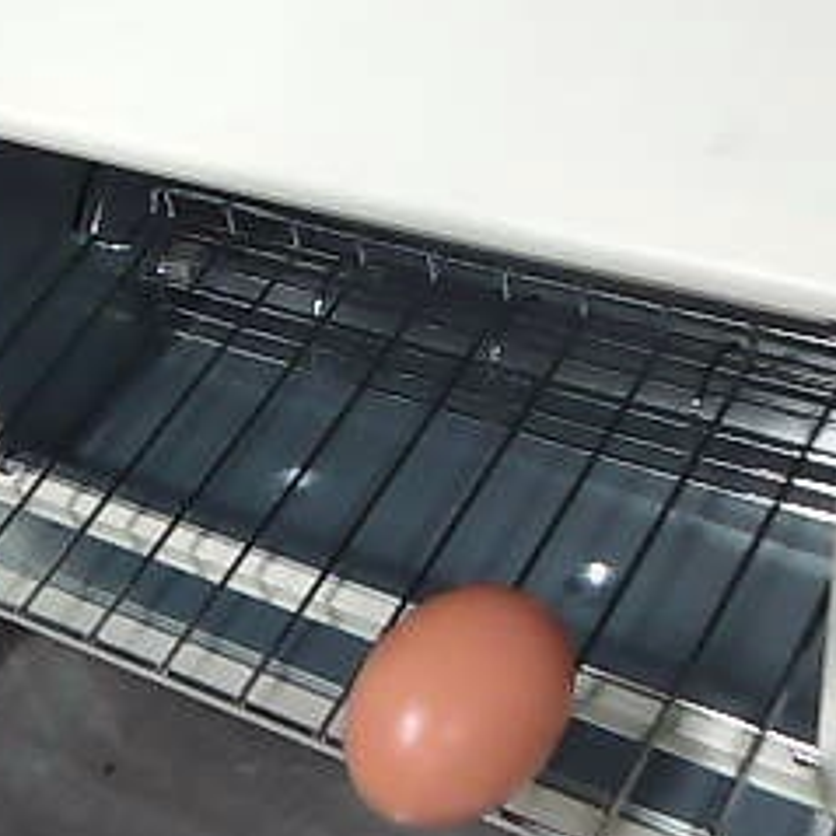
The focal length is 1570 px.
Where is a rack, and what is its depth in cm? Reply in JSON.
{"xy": [264, 424], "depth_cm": 50.9}
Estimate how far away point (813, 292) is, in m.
0.243
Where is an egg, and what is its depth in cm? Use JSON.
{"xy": [456, 718], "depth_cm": 34.2}
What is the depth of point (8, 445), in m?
0.482
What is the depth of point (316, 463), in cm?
49.4
